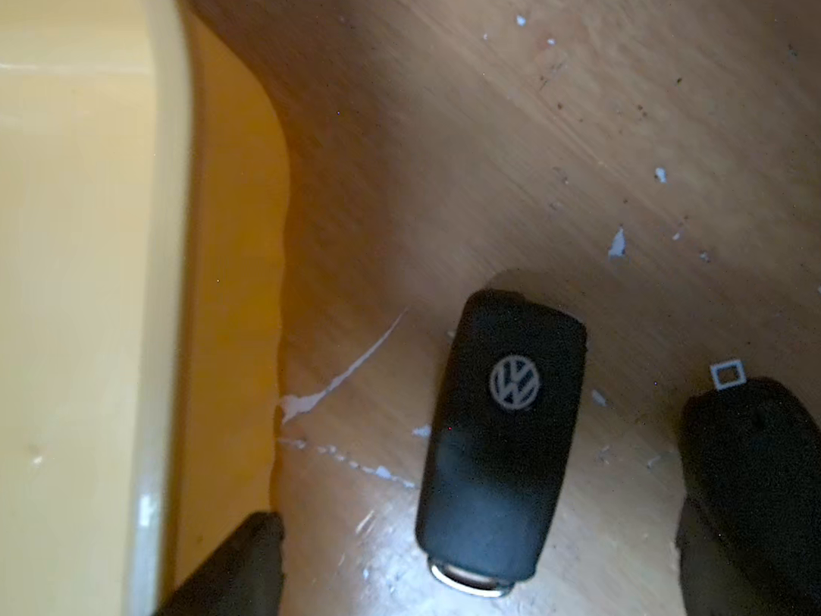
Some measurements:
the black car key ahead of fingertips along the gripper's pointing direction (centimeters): 2.8
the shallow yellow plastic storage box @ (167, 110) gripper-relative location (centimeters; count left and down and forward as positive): 4.9, -7.0, 1.9
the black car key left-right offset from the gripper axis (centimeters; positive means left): -0.9
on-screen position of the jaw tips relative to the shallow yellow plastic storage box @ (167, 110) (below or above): below
